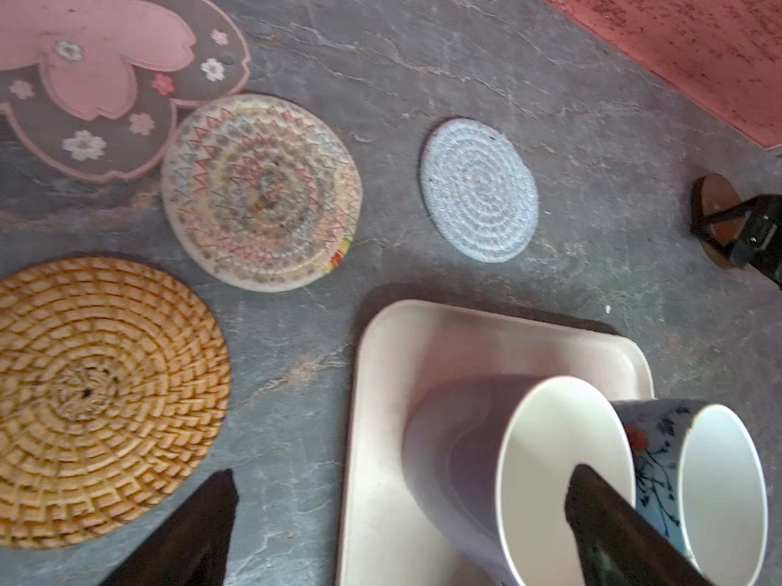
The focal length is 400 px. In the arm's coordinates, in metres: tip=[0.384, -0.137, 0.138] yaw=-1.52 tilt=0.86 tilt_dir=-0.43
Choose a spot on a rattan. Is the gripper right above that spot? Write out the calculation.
Rattan: at (67, 399)
Where the gripper would land: (278, 434)
Gap right in the picture ≈ -0.087 m
Gap up in the picture ≈ 0.017 m
Picture right, in the arm's axes = (cos(yaw), sin(yaw)) = (cos(-1.52), sin(-1.52)) = (0.051, -0.999)
Picture up, in the arm's axes = (-sin(yaw), cos(yaw)) = (0.999, 0.051)
Move = gap right × picture right + gap up × picture up = -0.087 × (0.051, -0.999) + 0.017 × (0.999, 0.051) = (0.013, 0.088) m
Goal = tip + move = (0.384, -0.137) + (0.013, 0.088) = (0.397, -0.049) m
Distance to move = √(0.013² + 0.088²) = 0.089 m
Lined up (within 0.02 m)? 0.089 ≥ 0.02, so no
